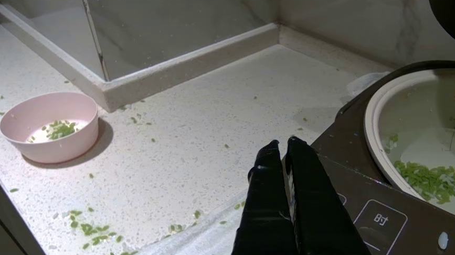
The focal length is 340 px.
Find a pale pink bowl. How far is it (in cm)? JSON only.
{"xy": [58, 106], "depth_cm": 49.0}
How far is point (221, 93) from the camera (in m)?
0.59
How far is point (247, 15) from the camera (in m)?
0.67
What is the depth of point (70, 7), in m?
0.48
